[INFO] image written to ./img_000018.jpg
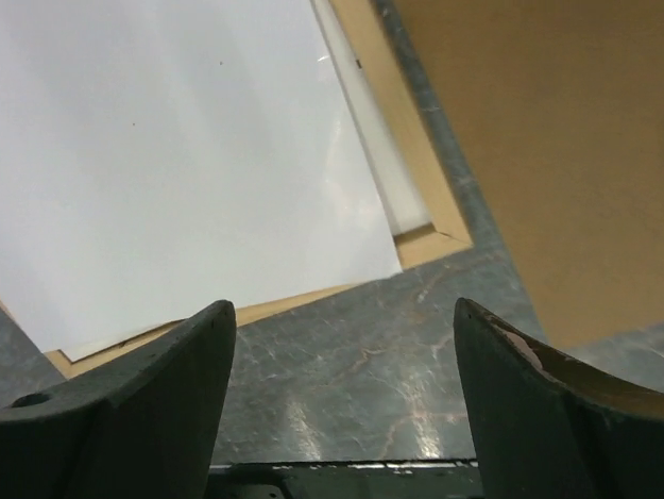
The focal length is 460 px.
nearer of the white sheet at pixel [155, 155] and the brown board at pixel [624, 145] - The brown board.
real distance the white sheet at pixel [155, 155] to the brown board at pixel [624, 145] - 25.6 cm.
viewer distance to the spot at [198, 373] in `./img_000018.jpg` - 11.2 cm.
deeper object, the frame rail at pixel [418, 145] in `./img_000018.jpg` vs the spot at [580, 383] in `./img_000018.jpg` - The frame rail at pixel [418, 145] in `./img_000018.jpg`.
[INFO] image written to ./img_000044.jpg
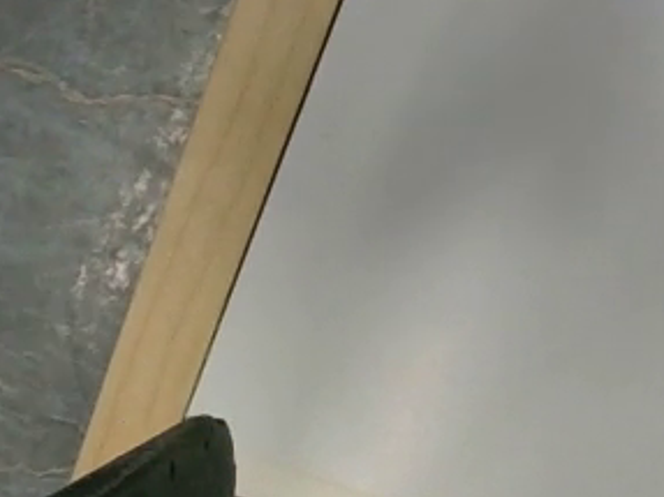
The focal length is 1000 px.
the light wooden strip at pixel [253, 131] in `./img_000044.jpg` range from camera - 17.6 cm.
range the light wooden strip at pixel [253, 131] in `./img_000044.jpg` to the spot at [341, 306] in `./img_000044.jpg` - 3.9 cm.
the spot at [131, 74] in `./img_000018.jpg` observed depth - 25.8 cm.
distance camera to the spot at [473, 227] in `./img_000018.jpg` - 25.7 cm.
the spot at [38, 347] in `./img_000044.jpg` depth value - 20.7 cm.
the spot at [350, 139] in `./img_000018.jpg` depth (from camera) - 24.3 cm.
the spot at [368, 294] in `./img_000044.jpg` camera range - 19.4 cm.
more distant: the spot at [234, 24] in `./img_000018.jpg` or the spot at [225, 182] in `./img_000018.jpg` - The spot at [225, 182] in `./img_000018.jpg`.
